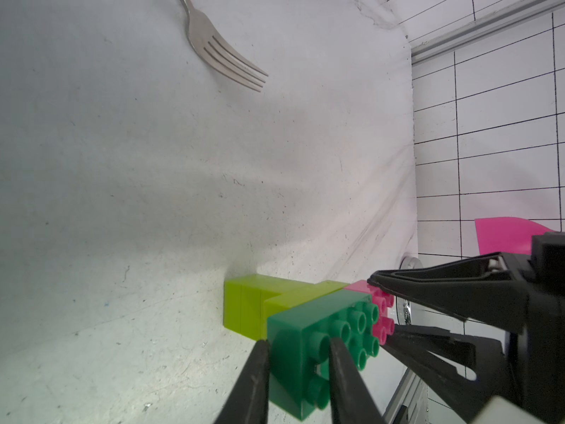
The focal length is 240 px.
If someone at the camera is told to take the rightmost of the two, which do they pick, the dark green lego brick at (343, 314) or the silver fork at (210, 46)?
the dark green lego brick

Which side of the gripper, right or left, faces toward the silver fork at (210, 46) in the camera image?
left

